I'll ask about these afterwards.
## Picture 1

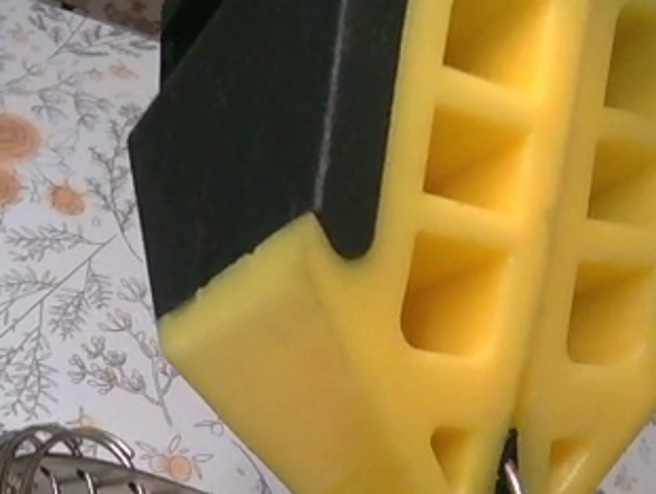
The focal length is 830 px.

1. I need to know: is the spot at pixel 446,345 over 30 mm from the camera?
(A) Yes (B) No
(A)
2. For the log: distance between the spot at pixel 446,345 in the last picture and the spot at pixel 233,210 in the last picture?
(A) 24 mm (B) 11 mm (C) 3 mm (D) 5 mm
(A)
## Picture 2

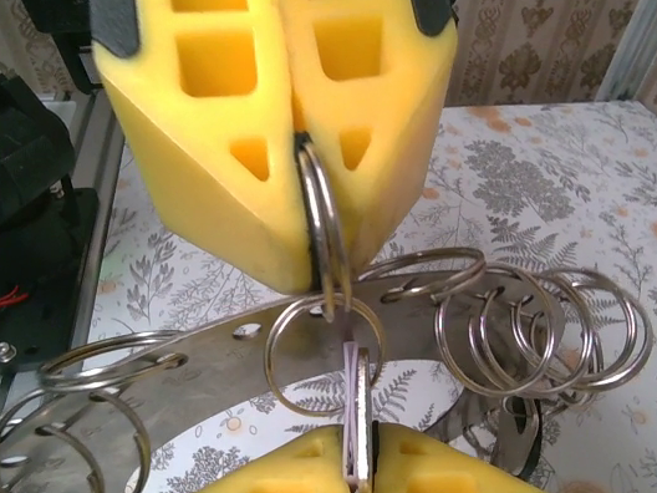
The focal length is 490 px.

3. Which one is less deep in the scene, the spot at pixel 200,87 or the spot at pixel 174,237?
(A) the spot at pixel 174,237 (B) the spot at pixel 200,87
(B)
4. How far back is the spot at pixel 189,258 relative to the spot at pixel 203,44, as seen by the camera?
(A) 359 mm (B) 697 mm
(A)
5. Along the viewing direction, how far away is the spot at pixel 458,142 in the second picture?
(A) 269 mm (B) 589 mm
(B)
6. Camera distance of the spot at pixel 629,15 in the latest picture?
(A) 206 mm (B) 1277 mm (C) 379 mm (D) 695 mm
(D)
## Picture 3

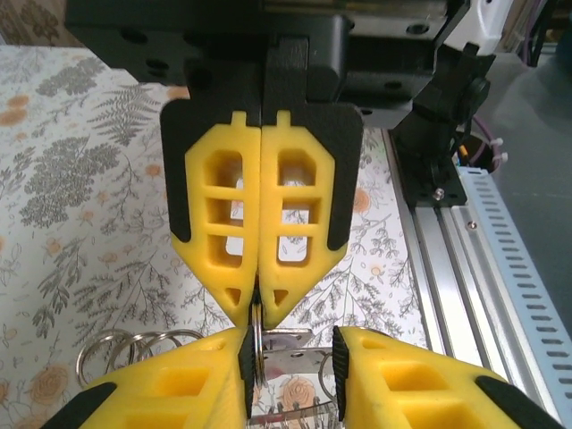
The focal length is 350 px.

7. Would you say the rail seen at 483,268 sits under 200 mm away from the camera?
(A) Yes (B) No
(B)
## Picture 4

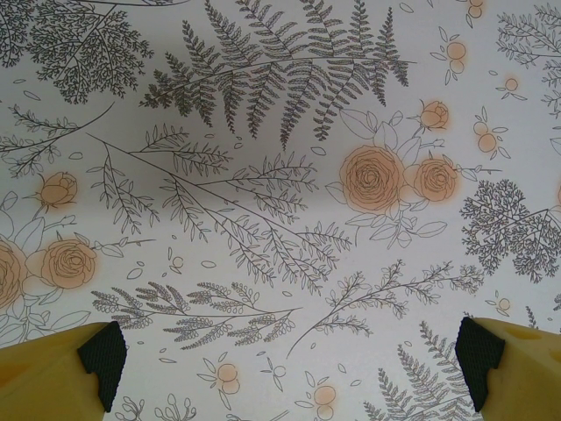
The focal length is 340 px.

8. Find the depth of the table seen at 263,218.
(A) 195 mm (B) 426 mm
(A)
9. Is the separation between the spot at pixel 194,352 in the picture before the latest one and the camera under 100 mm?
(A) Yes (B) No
(A)
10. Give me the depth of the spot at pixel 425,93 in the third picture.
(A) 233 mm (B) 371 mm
(B)
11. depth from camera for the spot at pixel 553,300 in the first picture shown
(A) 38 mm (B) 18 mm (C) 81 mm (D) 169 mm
(C)
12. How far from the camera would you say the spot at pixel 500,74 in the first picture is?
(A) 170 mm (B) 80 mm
(B)
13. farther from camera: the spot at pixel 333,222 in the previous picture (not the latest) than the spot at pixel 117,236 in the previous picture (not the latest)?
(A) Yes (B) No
(B)
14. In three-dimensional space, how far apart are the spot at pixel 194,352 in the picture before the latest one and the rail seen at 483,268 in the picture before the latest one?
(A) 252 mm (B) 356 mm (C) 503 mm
(B)
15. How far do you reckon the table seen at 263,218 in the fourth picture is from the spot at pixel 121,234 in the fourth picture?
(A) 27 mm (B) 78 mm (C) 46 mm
(B)
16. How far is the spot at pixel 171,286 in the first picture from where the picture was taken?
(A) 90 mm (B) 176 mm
(A)
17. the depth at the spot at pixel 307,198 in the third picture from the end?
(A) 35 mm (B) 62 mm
(B)
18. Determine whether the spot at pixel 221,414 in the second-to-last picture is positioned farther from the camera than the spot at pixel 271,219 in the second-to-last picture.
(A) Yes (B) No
(B)
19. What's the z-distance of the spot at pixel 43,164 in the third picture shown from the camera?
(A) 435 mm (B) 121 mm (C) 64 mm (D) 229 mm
(A)
